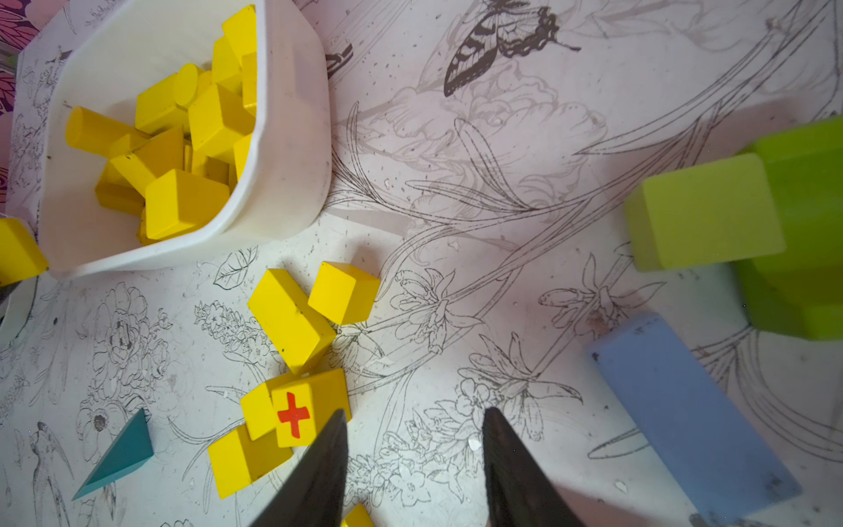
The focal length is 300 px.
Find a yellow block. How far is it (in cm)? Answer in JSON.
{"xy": [300, 332], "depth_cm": 17.8}
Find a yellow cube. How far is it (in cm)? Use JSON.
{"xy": [344, 293], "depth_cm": 15.4}
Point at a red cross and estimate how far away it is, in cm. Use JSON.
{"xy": [294, 414], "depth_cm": 15.6}
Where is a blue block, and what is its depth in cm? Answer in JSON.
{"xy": [733, 478], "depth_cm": 9.7}
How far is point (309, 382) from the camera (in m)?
0.155
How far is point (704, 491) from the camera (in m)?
0.100
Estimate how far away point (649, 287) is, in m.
0.122
